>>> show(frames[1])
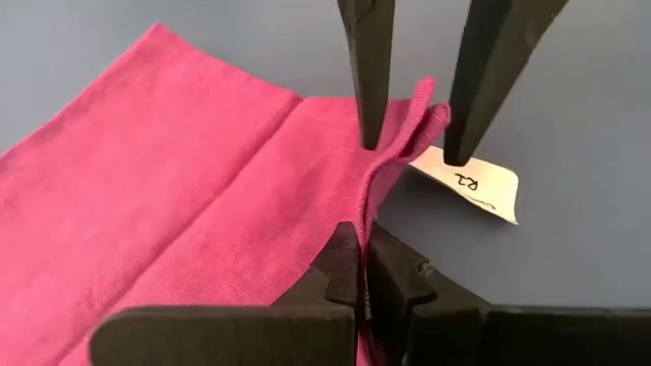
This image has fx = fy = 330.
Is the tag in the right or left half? right
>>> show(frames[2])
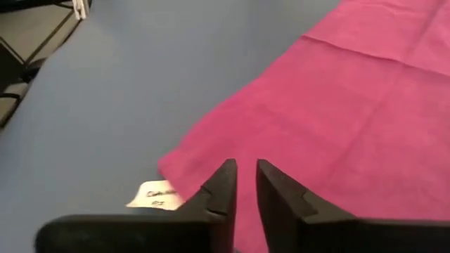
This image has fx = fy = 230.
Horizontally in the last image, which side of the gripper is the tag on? left
